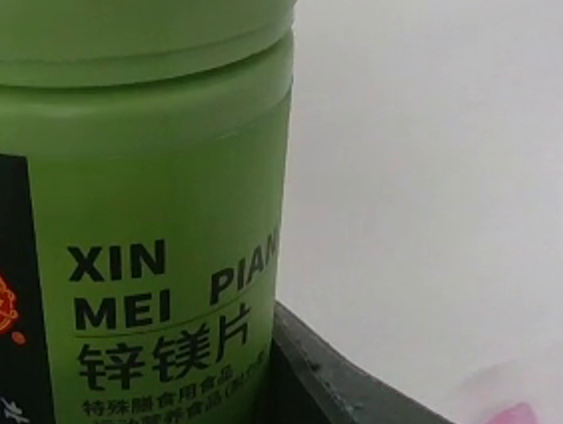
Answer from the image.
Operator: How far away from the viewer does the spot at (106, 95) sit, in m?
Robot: about 0.075 metres
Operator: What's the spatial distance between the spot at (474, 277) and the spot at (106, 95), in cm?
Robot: about 34.9 centimetres
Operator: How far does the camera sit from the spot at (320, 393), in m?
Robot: about 0.101 metres
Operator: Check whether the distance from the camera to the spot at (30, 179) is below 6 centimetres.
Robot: no
